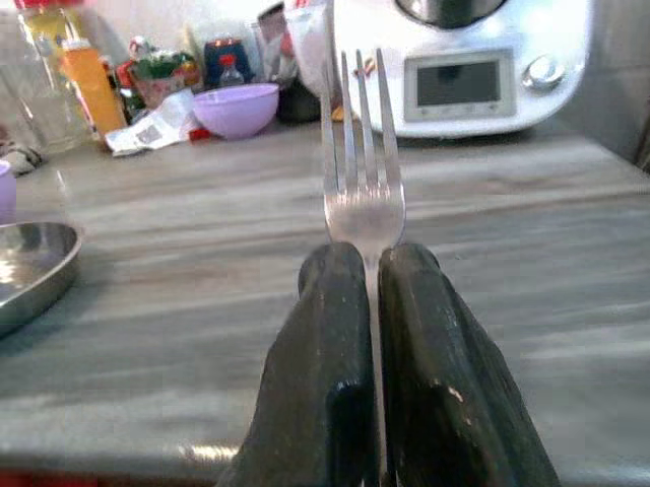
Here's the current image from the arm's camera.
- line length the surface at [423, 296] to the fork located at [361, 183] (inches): 2.3
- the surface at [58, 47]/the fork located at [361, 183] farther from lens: surface at [58, 47]
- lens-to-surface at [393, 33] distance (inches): 19.2
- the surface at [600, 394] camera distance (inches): 6.5
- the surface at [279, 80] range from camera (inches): 26.9
